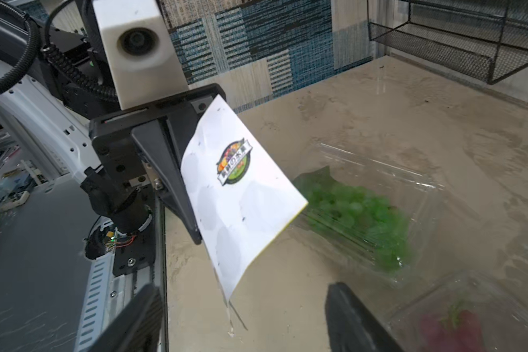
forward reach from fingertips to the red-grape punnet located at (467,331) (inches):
4.0
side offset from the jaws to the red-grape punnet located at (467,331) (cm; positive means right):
21.8
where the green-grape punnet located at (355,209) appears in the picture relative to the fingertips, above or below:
above
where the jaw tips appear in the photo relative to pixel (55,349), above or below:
above
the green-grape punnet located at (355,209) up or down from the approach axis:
down
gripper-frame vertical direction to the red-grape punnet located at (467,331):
down
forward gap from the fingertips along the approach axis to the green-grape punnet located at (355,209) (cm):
24.3
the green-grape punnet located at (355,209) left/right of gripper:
right
